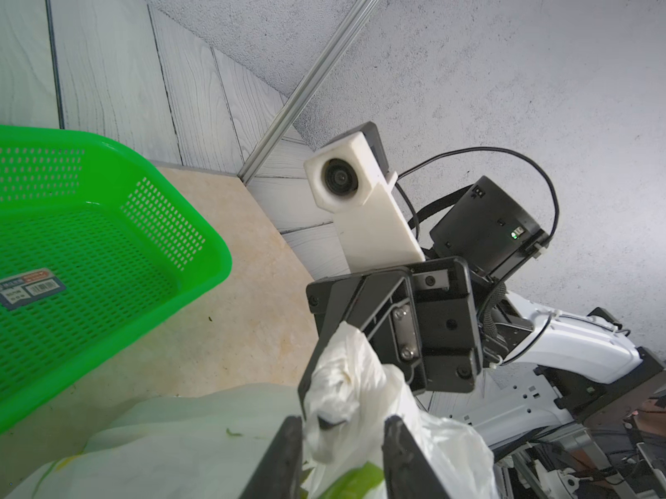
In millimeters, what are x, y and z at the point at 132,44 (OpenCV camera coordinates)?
(-315, -300, 459)

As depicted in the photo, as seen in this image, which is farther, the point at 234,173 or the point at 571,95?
the point at 234,173

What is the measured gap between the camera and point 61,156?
361 millimetres

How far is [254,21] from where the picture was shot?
0.572 meters

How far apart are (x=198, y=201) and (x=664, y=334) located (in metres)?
1.023

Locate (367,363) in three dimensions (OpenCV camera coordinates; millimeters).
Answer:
(13, 40, 103)

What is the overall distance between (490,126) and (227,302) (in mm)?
664

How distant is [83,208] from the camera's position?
0.413m

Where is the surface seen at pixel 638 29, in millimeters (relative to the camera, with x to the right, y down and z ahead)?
(555, -375, 524)

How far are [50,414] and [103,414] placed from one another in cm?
4.2

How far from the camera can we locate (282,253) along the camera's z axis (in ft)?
2.468

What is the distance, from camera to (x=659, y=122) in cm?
52.6

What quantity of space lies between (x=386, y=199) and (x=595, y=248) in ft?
2.269

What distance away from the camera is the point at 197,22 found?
506mm

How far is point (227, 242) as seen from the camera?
2.007ft

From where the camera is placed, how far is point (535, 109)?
1.980 feet

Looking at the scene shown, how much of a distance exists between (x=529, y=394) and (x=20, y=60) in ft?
2.613

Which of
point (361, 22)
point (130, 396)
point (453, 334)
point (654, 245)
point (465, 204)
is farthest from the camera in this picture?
point (361, 22)

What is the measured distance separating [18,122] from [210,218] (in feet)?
0.968

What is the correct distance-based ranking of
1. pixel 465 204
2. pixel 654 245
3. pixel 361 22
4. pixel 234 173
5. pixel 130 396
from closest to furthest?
pixel 465 204
pixel 130 396
pixel 654 245
pixel 361 22
pixel 234 173

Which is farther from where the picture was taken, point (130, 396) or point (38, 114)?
point (38, 114)

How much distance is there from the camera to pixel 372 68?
2.384 feet

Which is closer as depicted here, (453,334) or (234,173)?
(453,334)
